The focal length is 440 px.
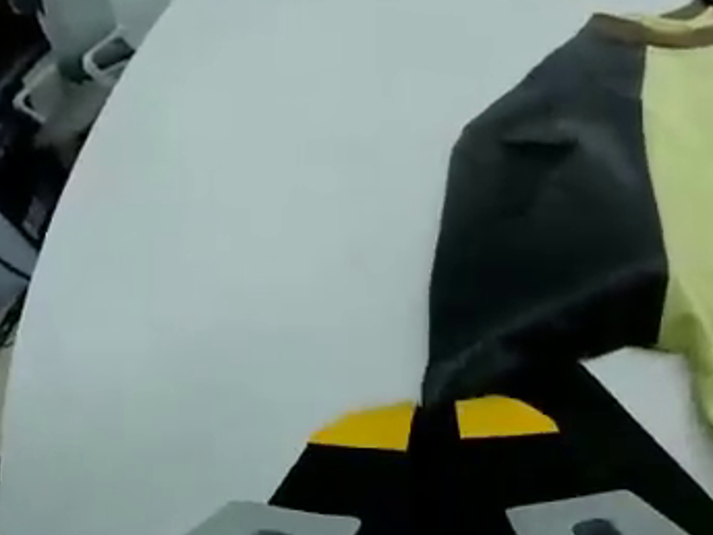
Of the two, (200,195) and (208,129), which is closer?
(200,195)

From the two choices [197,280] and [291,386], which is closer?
[291,386]

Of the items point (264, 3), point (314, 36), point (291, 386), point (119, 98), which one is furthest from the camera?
point (264, 3)

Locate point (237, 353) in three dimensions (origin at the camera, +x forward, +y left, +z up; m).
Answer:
(0.167, 0.047, -0.034)

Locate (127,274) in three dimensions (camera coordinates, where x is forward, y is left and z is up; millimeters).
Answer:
(217, 125, -8)

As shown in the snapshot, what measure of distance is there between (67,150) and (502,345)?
6.210ft

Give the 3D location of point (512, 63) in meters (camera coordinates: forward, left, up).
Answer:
(0.225, -0.090, 0.119)

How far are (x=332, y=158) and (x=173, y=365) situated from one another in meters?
0.127

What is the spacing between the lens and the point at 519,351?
11.6cm

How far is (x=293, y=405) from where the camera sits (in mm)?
147

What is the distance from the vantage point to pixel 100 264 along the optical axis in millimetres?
231

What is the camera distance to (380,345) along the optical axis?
5.93 inches

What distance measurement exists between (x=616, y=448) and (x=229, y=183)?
219mm

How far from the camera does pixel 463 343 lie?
0.123 meters

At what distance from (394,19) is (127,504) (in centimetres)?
35.7

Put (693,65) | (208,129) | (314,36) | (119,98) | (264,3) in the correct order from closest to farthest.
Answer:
(693,65) → (208,129) → (314,36) → (119,98) → (264,3)

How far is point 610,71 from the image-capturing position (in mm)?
183

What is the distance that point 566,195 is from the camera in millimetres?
138

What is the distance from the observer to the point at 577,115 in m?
0.164

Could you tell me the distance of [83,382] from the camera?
182 mm

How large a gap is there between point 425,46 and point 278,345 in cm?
21.6

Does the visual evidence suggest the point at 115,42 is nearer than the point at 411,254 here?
No

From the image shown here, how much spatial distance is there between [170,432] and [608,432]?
5.87 inches
